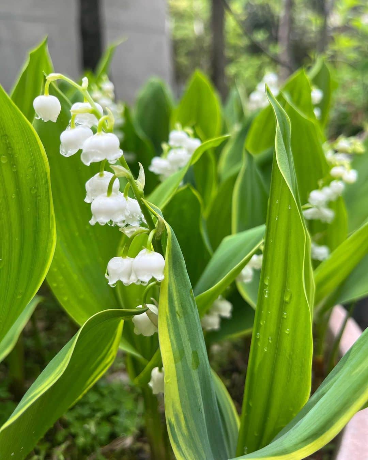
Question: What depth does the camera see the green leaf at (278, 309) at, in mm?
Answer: Roughly 153 mm.

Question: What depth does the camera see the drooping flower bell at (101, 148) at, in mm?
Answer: Roughly 135 mm.

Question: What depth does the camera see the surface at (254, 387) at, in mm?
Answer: Roughly 159 mm.

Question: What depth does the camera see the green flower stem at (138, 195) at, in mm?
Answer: Roughly 141 mm.

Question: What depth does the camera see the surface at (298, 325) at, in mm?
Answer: Roughly 152 mm.

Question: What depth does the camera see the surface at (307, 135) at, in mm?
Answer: Roughly 223 mm.

